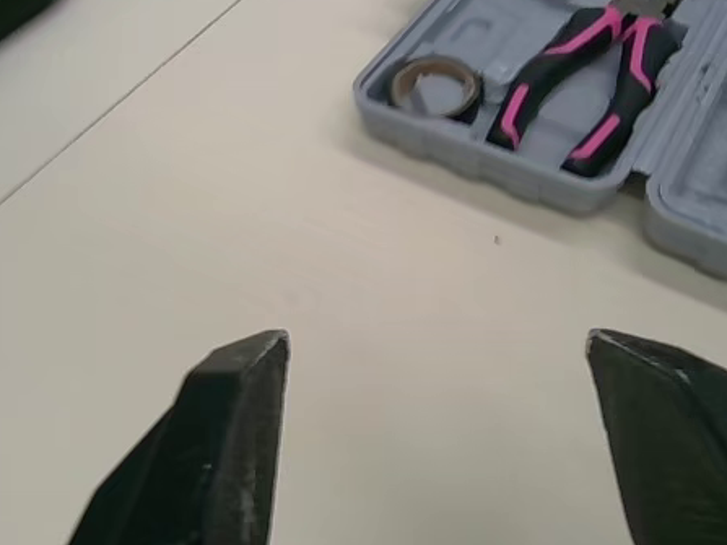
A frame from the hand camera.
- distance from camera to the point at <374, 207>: 26.0 centimetres
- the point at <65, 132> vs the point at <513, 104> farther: The point at <65, 132>
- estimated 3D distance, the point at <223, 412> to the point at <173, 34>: 32.3 centimetres
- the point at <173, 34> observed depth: 34.7 centimetres
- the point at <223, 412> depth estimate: 7.0 centimetres
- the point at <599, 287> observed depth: 22.6 centimetres
